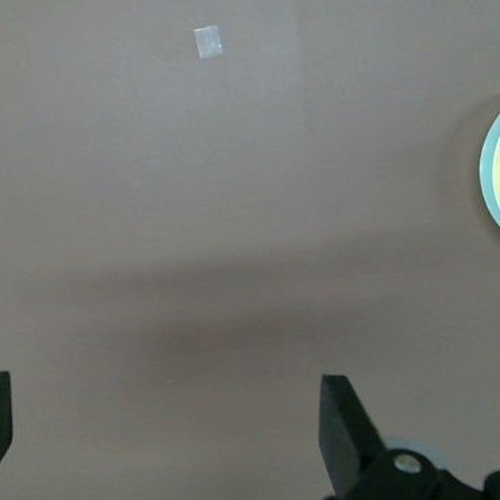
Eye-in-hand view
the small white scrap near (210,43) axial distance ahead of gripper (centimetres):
38
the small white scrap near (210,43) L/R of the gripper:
right
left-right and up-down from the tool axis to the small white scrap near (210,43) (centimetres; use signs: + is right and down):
[2, -18]
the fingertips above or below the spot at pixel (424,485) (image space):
above
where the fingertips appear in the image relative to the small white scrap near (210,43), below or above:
below
